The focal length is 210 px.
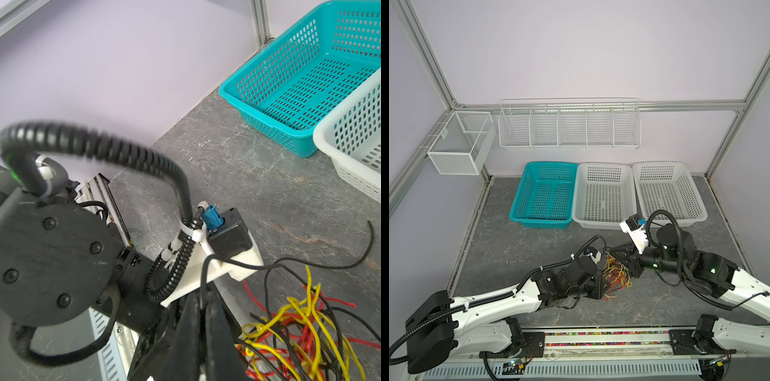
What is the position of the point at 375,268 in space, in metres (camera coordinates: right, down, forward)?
(0.257, 0.102, 0.287)

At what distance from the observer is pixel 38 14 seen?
17.79 inches

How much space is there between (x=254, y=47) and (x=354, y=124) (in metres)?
0.568

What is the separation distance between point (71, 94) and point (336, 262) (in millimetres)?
657

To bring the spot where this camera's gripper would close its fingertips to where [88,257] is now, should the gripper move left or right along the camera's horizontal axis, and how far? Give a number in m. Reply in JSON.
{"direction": "left", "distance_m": 0.061}

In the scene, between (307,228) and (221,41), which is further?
(221,41)

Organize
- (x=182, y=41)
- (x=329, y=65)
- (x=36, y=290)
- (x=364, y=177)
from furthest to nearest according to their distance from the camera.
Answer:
(x=182, y=41), (x=329, y=65), (x=364, y=177), (x=36, y=290)

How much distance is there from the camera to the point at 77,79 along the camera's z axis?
1.773ft

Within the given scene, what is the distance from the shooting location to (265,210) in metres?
0.400

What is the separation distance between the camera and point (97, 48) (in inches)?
20.74

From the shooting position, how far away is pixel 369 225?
0.314 m

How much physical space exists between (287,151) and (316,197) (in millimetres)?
118

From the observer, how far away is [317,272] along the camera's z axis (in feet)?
1.034

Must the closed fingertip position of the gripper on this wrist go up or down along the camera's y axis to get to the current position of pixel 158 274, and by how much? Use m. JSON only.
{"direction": "down", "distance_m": 0.021}

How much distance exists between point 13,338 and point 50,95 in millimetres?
556

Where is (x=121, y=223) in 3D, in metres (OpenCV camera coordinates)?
(-0.173, 0.077, 0.556)

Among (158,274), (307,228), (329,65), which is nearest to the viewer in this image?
(158,274)

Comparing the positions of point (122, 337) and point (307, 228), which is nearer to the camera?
point (307, 228)

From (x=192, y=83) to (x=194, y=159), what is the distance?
285 mm

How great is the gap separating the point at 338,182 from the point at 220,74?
53.8cm

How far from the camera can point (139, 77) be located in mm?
605

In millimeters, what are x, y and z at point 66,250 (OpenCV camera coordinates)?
(-67, 30, 122)

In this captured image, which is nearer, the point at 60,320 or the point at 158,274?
the point at 60,320

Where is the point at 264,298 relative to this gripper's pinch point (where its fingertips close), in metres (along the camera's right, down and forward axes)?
(0.111, 0.108, 0.234)

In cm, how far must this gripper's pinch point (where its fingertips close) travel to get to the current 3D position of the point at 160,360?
3.6

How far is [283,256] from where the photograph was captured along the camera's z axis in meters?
0.347

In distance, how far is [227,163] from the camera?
502mm
